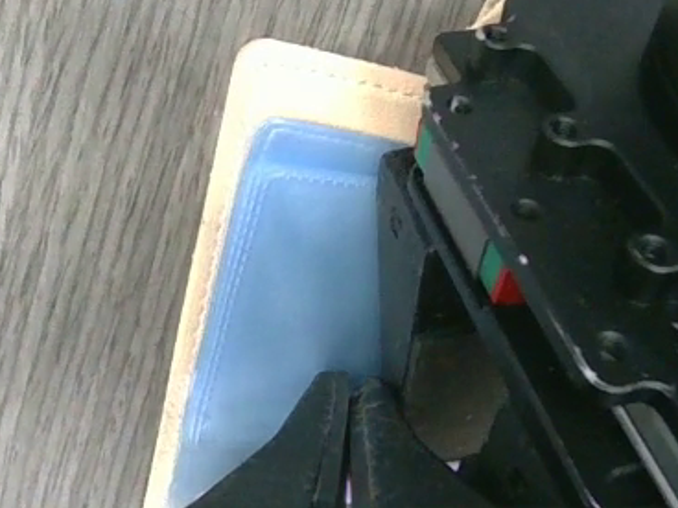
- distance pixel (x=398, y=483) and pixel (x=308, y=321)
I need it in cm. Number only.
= 6.0
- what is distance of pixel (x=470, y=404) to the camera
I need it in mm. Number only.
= 140
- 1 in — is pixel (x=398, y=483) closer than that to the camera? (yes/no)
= no
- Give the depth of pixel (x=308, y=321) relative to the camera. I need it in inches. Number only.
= 5.8
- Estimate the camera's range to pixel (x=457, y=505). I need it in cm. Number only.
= 8.4
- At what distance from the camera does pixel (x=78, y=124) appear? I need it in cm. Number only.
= 12.0
